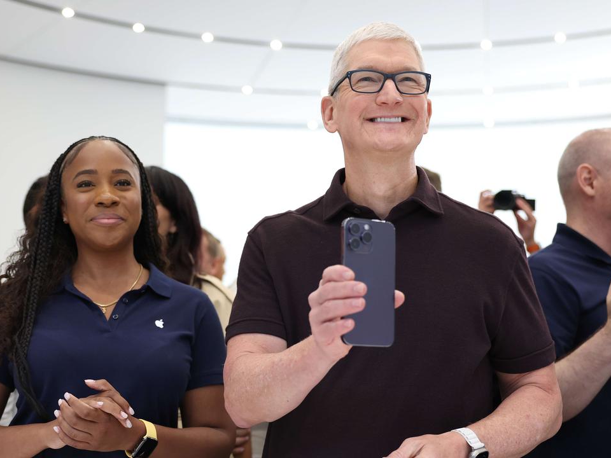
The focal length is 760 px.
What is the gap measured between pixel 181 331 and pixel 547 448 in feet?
3.77

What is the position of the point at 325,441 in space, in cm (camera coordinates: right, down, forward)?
(4, 44, 158)

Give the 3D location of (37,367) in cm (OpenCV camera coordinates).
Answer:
(-72, 37, 201)

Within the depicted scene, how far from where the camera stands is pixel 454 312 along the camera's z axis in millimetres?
1603

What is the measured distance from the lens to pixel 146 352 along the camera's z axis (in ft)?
6.73

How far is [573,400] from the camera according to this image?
7.03 feet

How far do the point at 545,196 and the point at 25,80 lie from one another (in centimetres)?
678

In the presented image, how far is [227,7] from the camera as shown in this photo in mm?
7056

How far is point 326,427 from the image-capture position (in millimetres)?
1579

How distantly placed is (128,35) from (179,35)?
0.53 m

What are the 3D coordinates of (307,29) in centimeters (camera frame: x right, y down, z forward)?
(1, -198, 754)

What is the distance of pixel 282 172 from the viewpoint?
1087 cm

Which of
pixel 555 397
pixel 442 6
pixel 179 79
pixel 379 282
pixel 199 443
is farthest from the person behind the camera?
pixel 179 79

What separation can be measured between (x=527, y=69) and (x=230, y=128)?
4.19m

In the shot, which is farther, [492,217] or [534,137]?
[534,137]

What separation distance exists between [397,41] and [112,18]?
6.17 metres

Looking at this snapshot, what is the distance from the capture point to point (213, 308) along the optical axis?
230cm

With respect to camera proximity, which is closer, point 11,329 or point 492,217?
point 492,217

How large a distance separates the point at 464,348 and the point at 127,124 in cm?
793

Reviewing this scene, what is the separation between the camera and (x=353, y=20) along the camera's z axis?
7.30m

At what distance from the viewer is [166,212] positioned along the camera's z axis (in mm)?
3187

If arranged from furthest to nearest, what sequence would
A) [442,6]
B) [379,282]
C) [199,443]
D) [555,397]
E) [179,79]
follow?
[179,79]
[442,6]
[199,443]
[555,397]
[379,282]

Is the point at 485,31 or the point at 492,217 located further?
the point at 485,31
